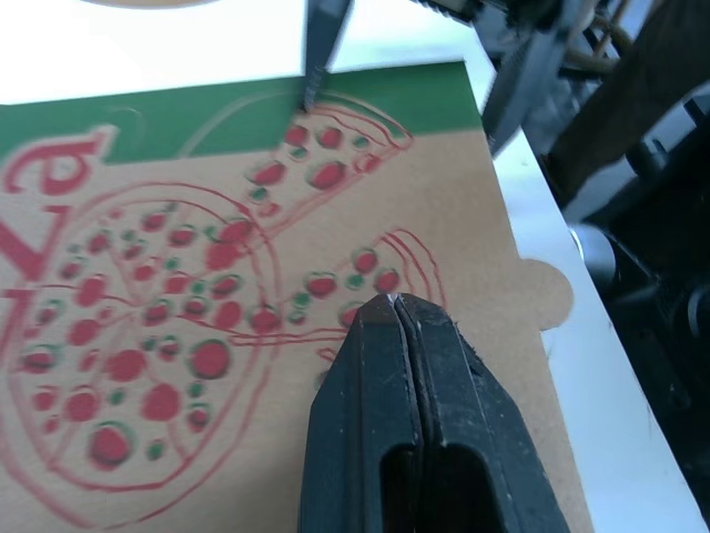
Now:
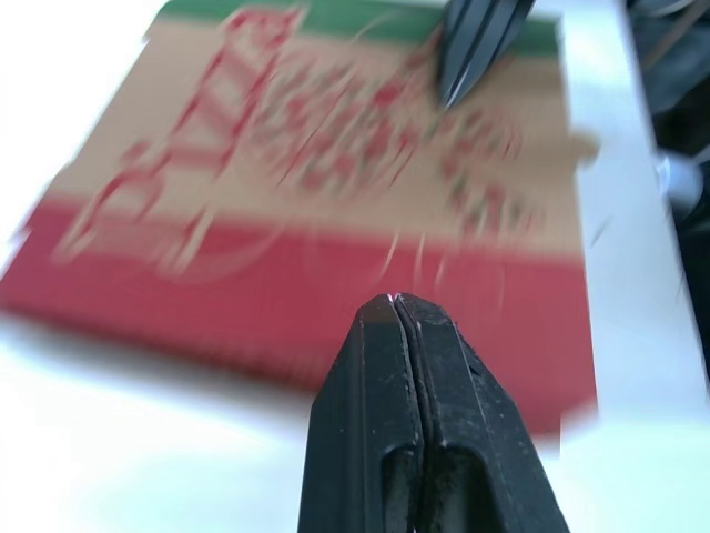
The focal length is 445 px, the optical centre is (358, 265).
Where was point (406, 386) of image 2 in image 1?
on the gripper
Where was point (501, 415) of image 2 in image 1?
on the gripper
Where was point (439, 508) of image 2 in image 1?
on the gripper
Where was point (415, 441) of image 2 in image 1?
on the gripper
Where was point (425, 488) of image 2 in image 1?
on the gripper
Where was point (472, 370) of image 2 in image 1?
on the gripper
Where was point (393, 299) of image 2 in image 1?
on the gripper
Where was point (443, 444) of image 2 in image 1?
on the gripper
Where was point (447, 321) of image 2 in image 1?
on the gripper
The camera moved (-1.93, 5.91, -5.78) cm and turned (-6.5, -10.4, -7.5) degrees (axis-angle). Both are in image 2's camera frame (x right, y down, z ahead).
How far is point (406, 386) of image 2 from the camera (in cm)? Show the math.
Match in image 1: it moves with the camera, so can't triangulate
Depth by eye ≈ 6.3 cm
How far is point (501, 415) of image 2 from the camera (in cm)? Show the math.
Match in image 1: it moves with the camera, so can't triangulate
Depth by eye ≈ 6.2 cm
